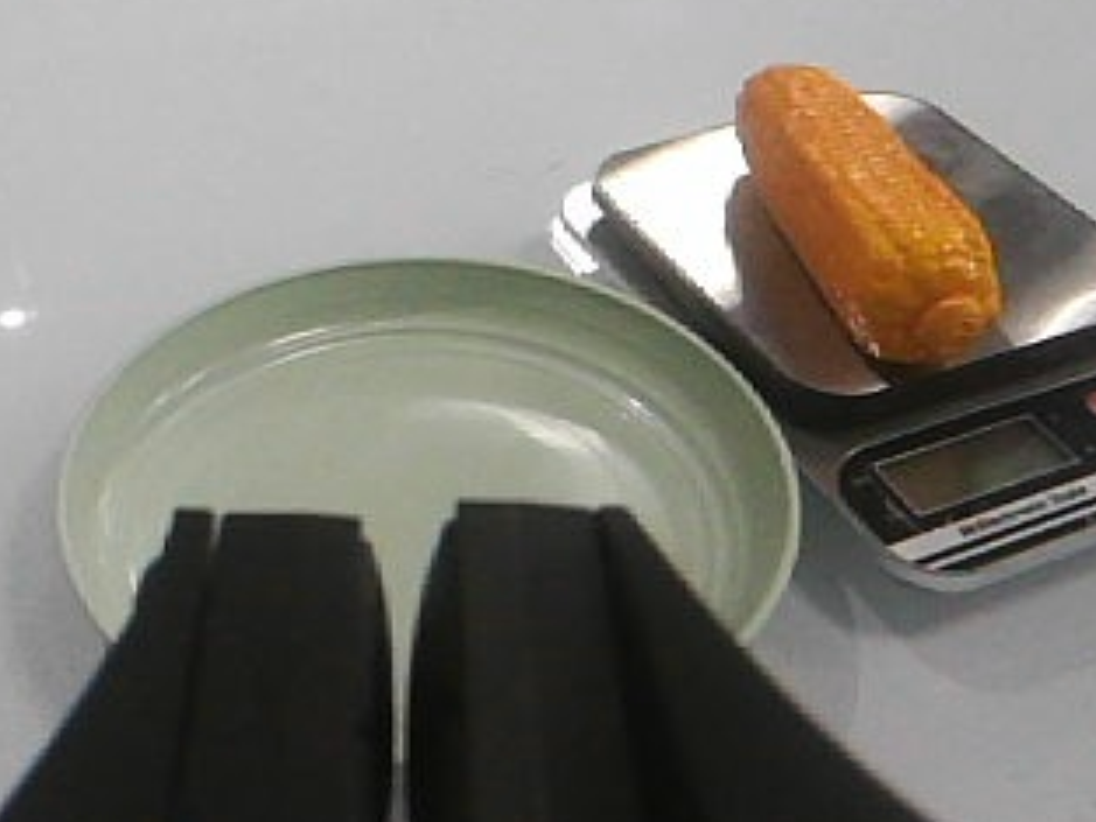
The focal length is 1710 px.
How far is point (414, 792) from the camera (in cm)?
9.4
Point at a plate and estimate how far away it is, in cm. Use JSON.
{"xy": [397, 390], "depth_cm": 52.4}
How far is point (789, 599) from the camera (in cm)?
46.2
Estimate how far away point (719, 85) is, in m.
0.701
